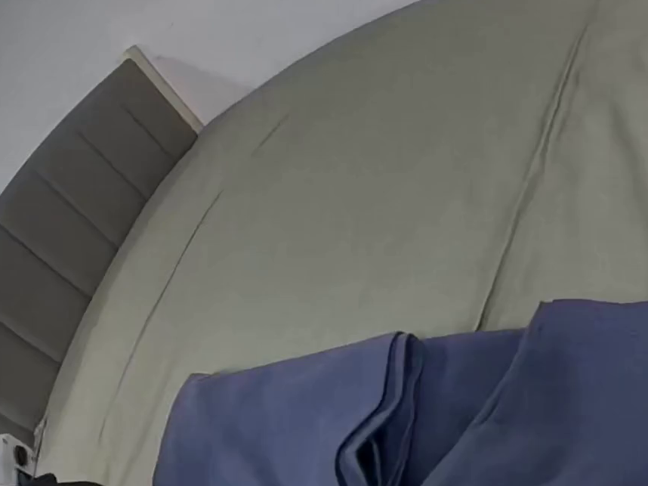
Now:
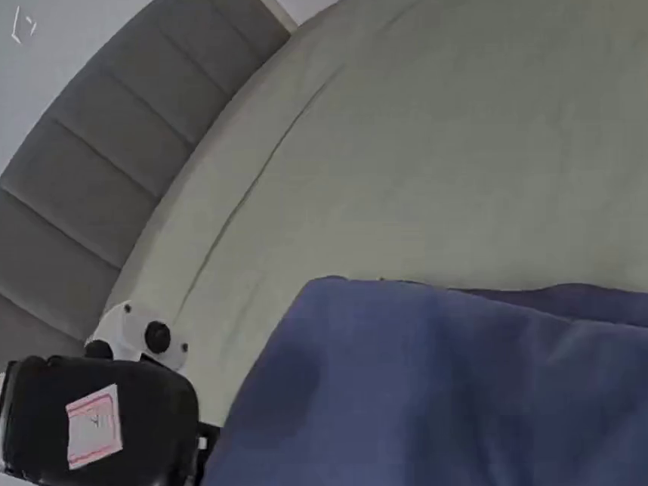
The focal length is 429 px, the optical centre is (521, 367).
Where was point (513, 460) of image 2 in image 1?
[297, 442]
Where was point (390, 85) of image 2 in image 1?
[261, 195]
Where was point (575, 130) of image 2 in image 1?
[367, 224]
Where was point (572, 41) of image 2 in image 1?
[382, 146]
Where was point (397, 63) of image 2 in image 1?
[269, 175]
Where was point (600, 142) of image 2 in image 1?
[380, 231]
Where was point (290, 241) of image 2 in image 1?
[192, 329]
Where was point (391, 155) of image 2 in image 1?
[257, 257]
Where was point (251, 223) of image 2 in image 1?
[166, 317]
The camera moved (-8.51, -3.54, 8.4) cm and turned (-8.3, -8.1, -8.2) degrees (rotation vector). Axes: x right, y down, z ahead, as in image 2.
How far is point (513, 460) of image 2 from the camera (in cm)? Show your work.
Match in image 1: (297, 442)
Lens distortion: too large to triangulate
Depth by eye ~ 13.2 cm
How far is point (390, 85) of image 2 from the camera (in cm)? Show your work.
Match in image 1: (261, 195)
Lens distortion: too large to triangulate
Depth by eye ~ 32.9 cm
